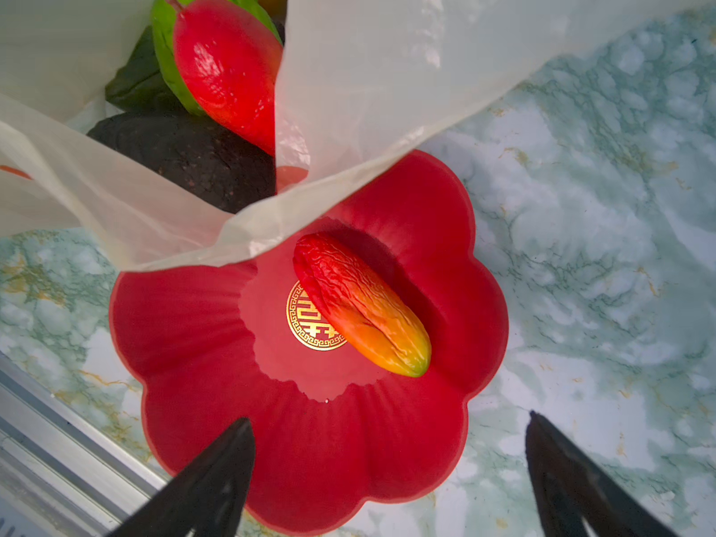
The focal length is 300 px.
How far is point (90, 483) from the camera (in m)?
0.248
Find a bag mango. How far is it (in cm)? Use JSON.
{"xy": [228, 70], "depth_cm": 12.7}
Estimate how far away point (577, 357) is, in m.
0.239
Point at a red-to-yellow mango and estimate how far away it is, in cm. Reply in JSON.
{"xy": [362, 307], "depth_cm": 19.7}
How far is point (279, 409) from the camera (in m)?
0.230
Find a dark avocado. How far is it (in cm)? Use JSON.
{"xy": [194, 158], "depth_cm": 15.1}
